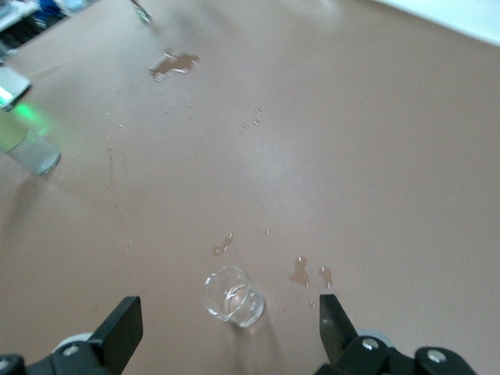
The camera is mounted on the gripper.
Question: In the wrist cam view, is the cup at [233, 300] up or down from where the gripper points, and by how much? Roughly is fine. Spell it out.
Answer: Down by ninety-three millimetres

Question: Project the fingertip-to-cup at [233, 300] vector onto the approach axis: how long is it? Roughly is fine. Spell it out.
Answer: One hundred eighty-one millimetres

